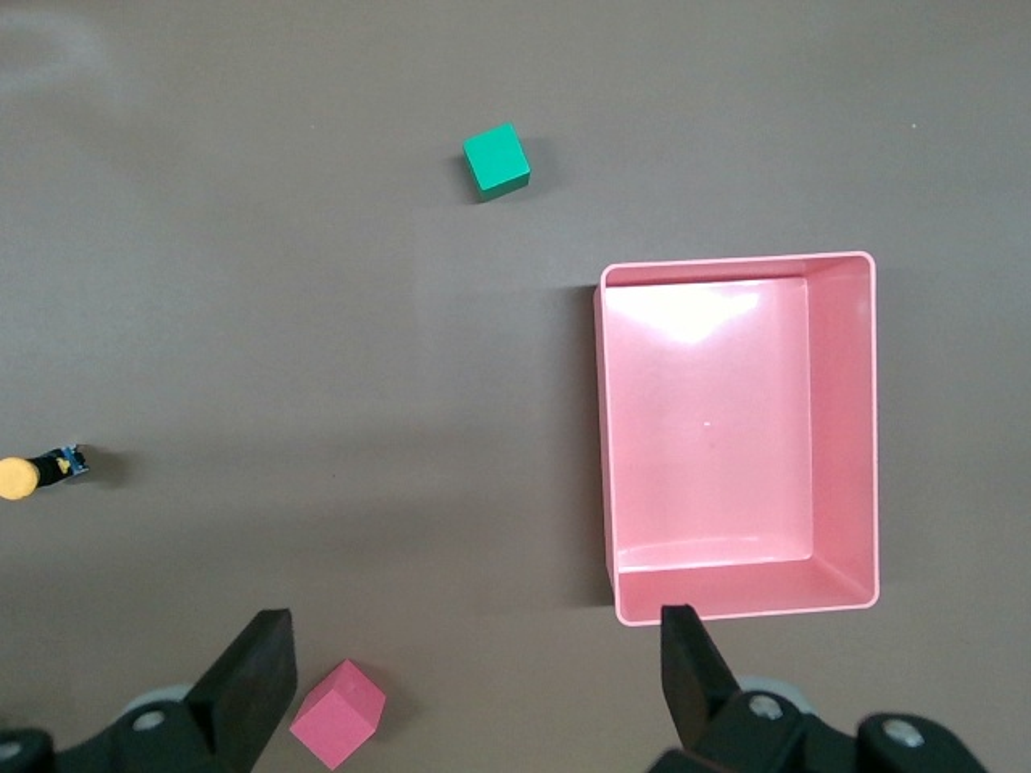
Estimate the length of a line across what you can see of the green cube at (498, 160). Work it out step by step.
Real span ≈ 4.9 cm
Opposite edges: (473, 171), (522, 151)
Span in the image = sqrt((522 - 473)^2 + (171 - 151)^2) = 53 px
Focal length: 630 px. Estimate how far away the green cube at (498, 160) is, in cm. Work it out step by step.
Depth = focal length * real span / span in the image = 630 * 4.9 / 53 = 58.2 cm
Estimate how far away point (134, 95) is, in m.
0.597
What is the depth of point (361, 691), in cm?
63.0
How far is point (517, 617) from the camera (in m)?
0.653
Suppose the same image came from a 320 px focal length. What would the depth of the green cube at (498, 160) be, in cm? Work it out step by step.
Depth = focal length * real span / span in the image = 320 * 4.9 / 53 = 29.6 cm
